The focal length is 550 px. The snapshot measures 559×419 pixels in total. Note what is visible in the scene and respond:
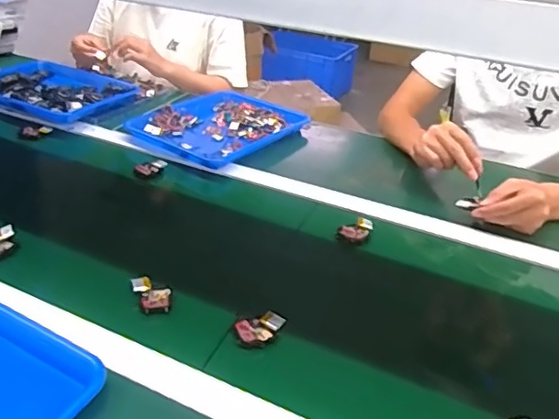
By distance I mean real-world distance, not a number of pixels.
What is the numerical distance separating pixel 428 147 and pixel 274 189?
25.3 cm

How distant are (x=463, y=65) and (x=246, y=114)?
17.17 inches

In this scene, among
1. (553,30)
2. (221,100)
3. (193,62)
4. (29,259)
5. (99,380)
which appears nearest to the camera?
(553,30)

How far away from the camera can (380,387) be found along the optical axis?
59.5 centimetres

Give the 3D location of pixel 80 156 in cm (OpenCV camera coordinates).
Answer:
(-37.9, -10.3, 101.4)

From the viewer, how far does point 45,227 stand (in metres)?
2.081

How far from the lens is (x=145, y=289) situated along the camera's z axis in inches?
25.59

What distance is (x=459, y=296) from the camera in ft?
4.037

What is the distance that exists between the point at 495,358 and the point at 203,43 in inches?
37.08

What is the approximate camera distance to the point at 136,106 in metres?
1.140

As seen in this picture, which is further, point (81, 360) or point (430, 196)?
point (430, 196)

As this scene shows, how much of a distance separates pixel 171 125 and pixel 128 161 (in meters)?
0.111

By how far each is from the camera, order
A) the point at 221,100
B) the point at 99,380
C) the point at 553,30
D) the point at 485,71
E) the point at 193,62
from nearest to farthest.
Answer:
the point at 553,30
the point at 99,380
the point at 485,71
the point at 221,100
the point at 193,62

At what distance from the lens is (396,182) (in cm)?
97.5

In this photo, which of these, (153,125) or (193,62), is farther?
(193,62)

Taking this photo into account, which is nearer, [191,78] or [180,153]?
[180,153]

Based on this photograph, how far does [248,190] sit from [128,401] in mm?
466

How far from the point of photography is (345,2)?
0.367 m

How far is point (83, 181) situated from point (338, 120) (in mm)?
1130

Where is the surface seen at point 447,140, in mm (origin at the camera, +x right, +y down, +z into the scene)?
(261, -114, 887)

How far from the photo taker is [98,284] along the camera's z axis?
25.51 inches

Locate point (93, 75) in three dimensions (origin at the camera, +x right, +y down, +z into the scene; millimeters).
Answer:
(-443, -319, 1243)

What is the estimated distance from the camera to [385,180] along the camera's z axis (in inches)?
39.09
